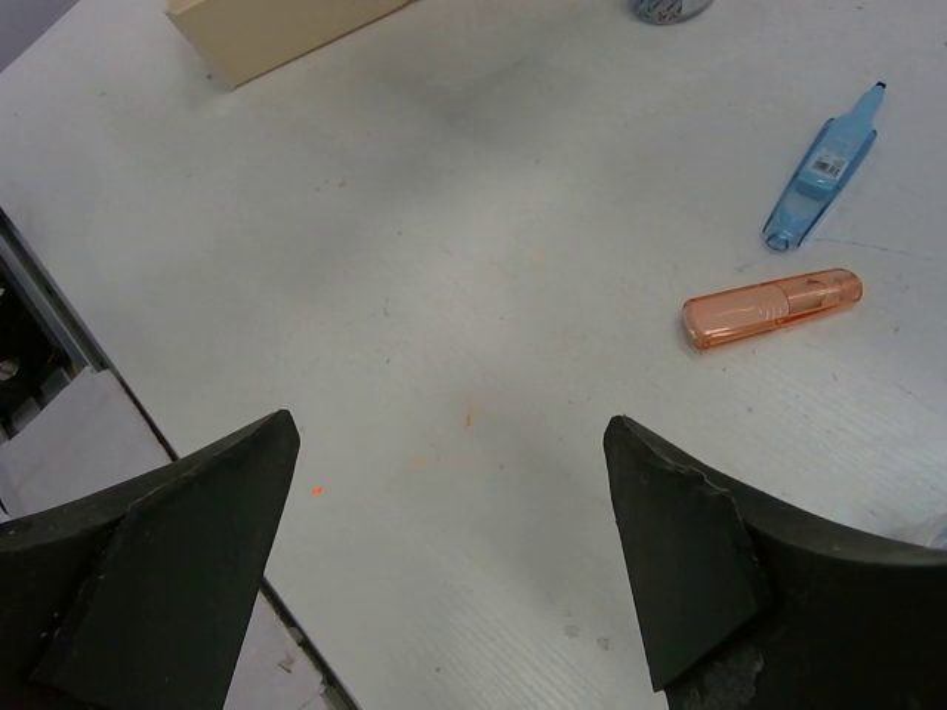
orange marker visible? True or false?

true

